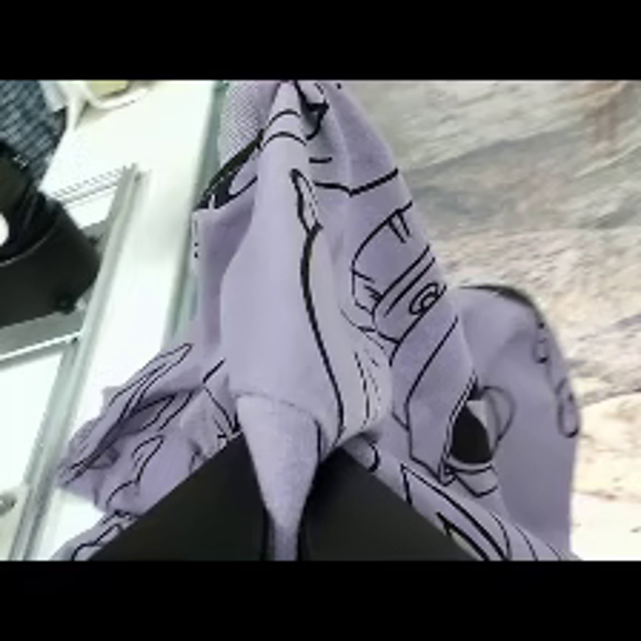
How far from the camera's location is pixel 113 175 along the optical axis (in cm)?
91.9

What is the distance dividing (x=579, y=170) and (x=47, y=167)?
808mm

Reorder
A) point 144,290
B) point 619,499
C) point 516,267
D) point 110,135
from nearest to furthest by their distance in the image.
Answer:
point 619,499 < point 516,267 < point 144,290 < point 110,135

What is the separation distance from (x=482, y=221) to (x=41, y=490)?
0.431 m

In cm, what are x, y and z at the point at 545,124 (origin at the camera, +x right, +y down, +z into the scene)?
(24.7, -21.4, 61.0)

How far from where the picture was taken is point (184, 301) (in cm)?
65.1

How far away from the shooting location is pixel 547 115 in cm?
61.8

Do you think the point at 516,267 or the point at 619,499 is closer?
the point at 619,499

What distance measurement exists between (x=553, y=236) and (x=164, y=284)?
0.376m

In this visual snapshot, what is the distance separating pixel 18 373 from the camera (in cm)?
67.5

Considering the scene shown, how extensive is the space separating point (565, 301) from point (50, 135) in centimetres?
94.3

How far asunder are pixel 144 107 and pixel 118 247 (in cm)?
40.4

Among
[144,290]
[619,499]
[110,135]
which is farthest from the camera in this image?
[110,135]

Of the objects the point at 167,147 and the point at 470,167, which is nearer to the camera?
the point at 470,167

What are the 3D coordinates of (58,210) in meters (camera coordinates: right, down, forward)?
(-0.232, -0.154, 0.695)

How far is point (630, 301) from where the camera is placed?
0.439 meters

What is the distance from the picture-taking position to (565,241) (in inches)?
19.71

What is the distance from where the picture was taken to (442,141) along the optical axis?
2.156 ft

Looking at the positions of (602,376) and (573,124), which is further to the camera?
(573,124)

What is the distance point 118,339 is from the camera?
2.131ft

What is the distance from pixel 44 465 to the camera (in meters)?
0.561

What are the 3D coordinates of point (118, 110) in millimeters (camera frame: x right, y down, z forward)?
(-268, -412, 1102)

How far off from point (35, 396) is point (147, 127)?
20.98 inches
